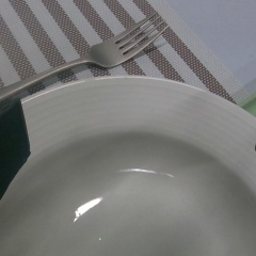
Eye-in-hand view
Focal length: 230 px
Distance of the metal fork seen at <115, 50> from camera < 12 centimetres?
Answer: Nope.
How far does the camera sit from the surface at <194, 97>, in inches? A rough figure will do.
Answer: Around 5 inches.
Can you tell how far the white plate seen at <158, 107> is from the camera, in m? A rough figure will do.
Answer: Around 0.13 metres.
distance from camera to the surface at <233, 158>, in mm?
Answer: Around 126 millimetres.
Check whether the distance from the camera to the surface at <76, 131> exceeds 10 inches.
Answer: Nope.
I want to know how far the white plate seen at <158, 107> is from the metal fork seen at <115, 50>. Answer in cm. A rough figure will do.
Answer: Around 7 centimetres.
